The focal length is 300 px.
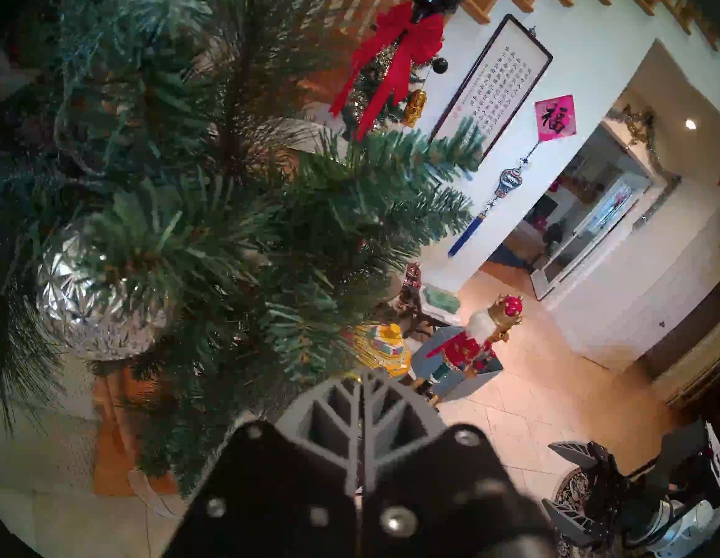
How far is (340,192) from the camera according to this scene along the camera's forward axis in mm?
158

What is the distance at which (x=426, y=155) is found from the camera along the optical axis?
129 millimetres

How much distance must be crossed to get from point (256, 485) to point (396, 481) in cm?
3.1

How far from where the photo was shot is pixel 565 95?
4.481 feet

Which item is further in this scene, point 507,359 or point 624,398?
point 624,398

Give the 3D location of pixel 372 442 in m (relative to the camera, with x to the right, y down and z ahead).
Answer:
(0.003, 0.044, 0.078)

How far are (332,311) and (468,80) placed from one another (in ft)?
5.117

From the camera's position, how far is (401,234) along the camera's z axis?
245mm

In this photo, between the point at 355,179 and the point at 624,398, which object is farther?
the point at 624,398

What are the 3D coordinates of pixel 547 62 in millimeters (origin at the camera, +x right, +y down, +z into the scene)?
(912, -1064, 1273)

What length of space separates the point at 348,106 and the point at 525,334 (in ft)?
9.578

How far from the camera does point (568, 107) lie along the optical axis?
139.7cm

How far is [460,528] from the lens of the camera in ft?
0.160

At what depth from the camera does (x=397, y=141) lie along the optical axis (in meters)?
0.136

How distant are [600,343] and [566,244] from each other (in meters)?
1.317

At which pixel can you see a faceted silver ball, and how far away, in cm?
(93,294), 11.4 cm

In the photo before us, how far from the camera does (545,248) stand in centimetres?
401.8

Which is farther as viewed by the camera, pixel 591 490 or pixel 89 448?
pixel 89 448
